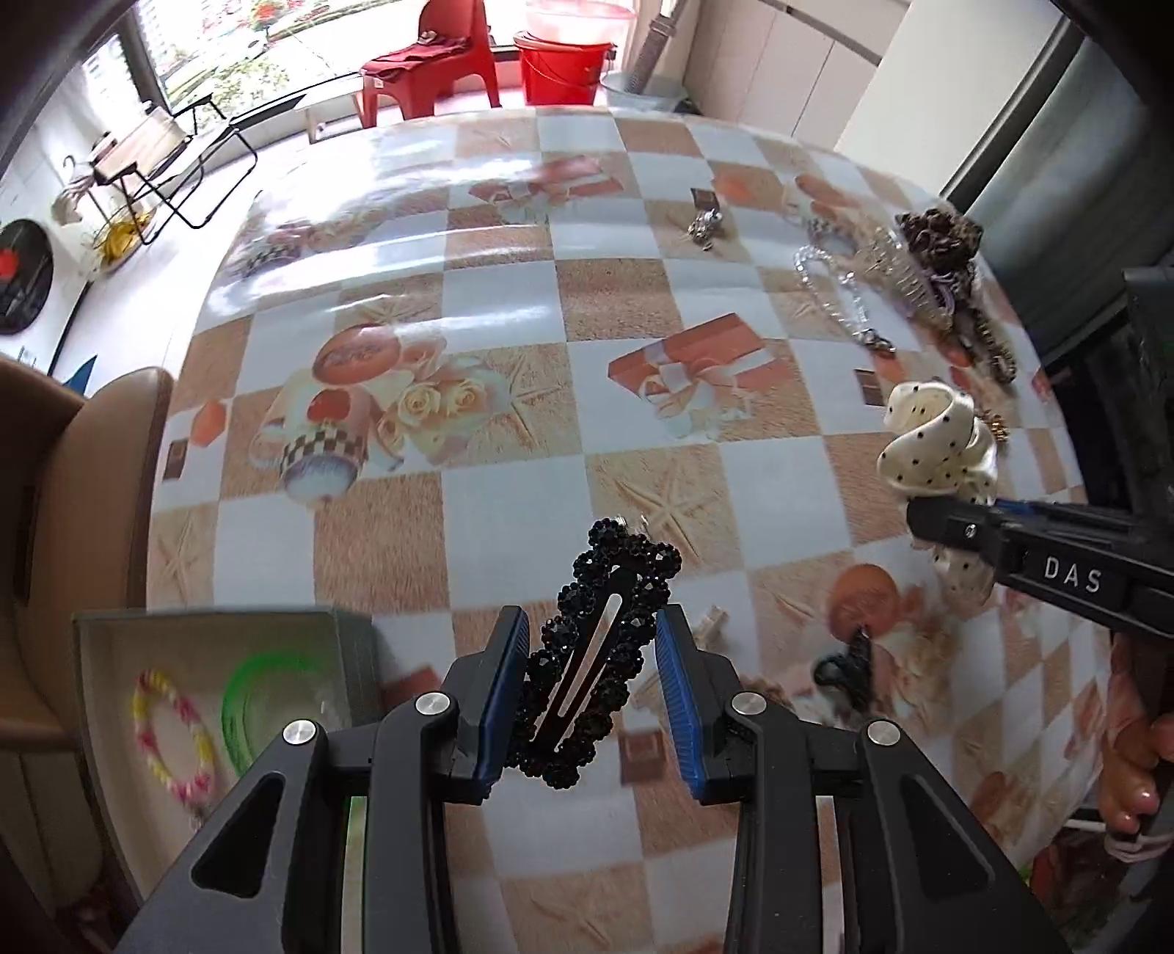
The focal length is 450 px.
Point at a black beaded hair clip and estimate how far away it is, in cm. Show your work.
Location: (629, 564)
Edge pixels: (542, 634), (636, 675)
Span in pixels = sqrt((636 - 542)**2 + (675 - 634)**2) = 103 px
Physical span ~ 2.8 cm
Distance from the camera = focal length * physical span / span in pixels = 450 * 2.8 / 103 = 12.2 cm
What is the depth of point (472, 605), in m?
0.185
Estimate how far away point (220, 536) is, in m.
0.177
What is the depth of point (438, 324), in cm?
22.2
